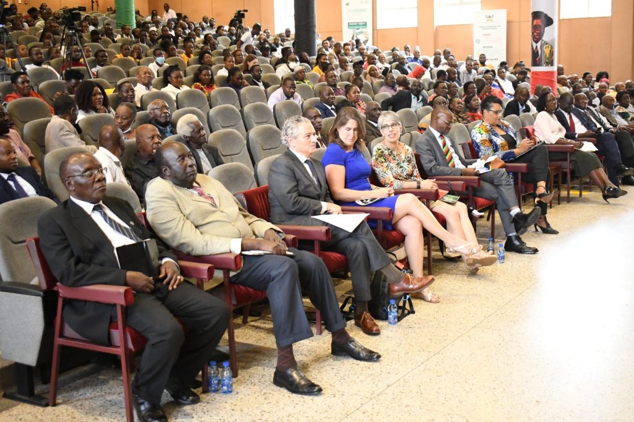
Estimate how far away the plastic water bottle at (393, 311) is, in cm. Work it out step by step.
Opposite edges: (392, 298), (392, 325)
Real size ≈ 15.4 cm
Size in pixels = 325 - 298 = 27 px
Focal length ≈ 710 px
Distance from the camera = focal length * real size / size in pixels = 710 * 15.4 / 27 = 405.0 cm
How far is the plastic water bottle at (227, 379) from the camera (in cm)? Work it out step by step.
Opposite edges: (225, 361), (227, 394)
Real size ≈ 14.8 cm
Size in pixels = sqrt((227 - 225)^2 + (394 - 361)^2) = 33 px
Distance from the camera = focal length * real size / size in pixels = 710 * 14.8 / 33 = 318.4 cm
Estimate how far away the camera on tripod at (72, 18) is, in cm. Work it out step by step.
Opposite edges: (62, 10), (85, 10)
Real size ≈ 28.6 cm
Size in pixels = 85 - 62 = 23 px
Distance from the camera = focal length * real size / size in pixels = 710 * 28.6 / 23 = 882.9 cm
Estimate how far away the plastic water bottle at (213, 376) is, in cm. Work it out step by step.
Opposite edges: (213, 360), (214, 392)
Real size ≈ 14.6 cm
Size in pixels = sqrt((214 - 213)^2 + (392 - 360)^2) = 32 px
Distance from the camera = focal length * real size / size in pixels = 710 * 14.6 / 32 = 323.9 cm
